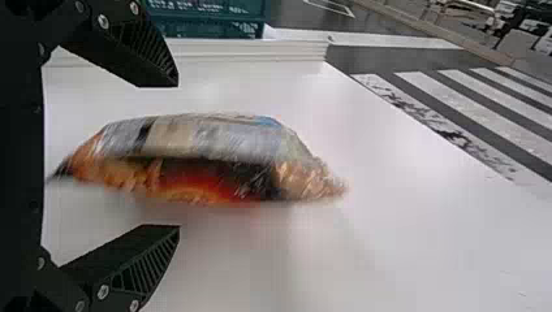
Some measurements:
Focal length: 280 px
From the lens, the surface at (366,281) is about 10in away.
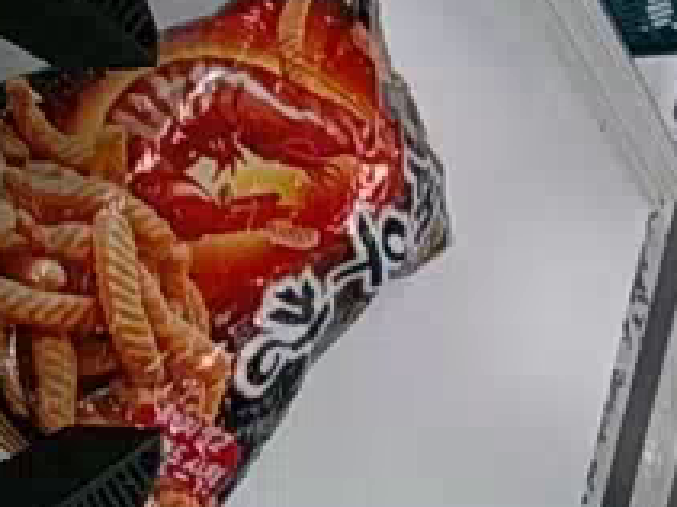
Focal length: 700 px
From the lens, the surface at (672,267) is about 115in away.
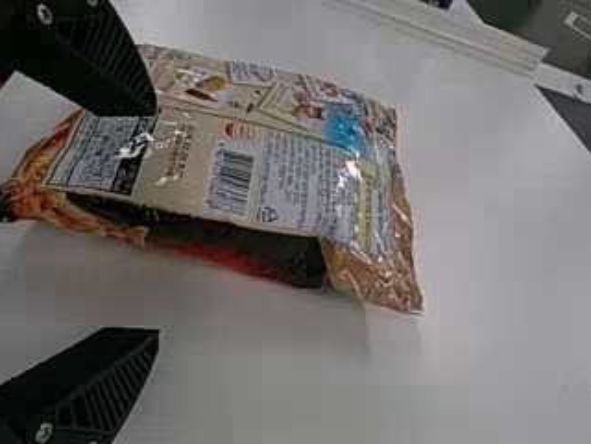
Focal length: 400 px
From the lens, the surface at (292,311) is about 9in away.
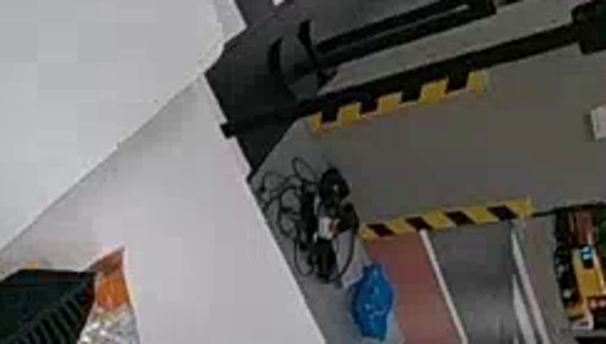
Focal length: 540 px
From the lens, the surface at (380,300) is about 102in away.
